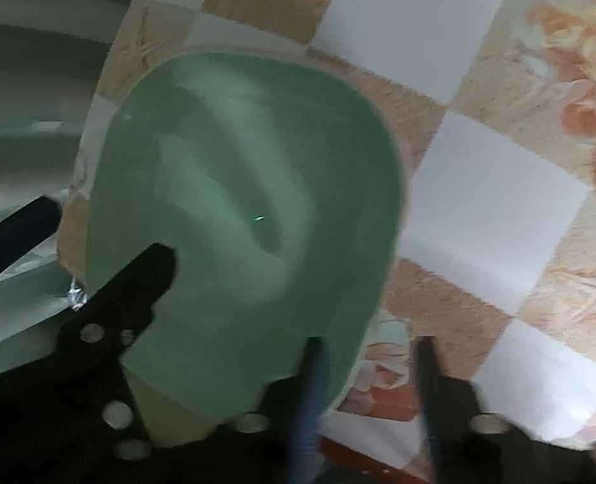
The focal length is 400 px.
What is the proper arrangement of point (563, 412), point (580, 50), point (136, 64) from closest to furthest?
point (580, 50) < point (563, 412) < point (136, 64)

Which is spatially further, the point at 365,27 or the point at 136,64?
the point at 136,64

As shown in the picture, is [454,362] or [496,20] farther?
[454,362]

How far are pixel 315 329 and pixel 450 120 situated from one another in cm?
11.1

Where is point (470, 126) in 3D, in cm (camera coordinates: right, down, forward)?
(7.1, -4.9, 14.8)

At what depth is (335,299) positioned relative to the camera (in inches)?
6.97

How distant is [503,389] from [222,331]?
14.3 centimetres

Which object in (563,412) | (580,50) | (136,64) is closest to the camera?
(580,50)

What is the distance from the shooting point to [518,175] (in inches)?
5.68

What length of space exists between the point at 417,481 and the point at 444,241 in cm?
14.8

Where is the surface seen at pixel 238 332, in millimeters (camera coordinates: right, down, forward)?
(-30, 44, 190)

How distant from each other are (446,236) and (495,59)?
0.081 m

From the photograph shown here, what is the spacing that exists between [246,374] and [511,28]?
0.200 m

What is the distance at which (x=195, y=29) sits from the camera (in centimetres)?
18.9

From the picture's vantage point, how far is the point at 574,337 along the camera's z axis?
0.146 m

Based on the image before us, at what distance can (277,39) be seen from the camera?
17.3cm

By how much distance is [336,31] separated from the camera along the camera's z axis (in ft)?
0.529

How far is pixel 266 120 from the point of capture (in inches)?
6.53

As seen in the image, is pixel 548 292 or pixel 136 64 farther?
pixel 136 64

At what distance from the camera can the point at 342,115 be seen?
0.158m

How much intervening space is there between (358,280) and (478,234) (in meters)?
0.056

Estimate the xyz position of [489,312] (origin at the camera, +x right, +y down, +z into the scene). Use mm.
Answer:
(86, 33, 161)

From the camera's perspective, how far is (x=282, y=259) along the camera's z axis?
184mm
